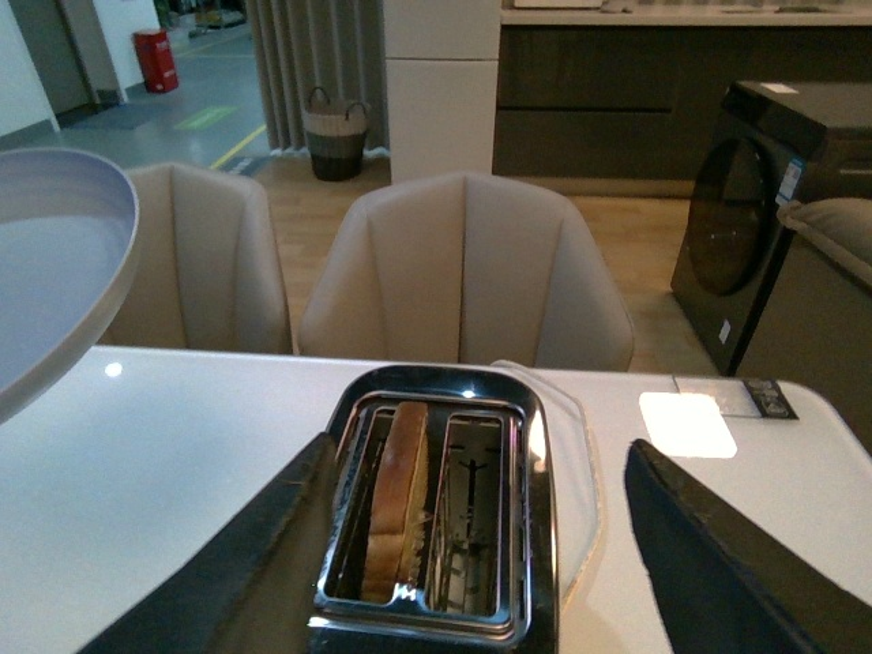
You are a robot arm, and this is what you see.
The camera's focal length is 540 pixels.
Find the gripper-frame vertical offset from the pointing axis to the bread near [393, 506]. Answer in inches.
6.0 in down
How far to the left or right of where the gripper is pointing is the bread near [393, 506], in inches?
1.2 in left
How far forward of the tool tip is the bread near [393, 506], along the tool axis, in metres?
0.127 m
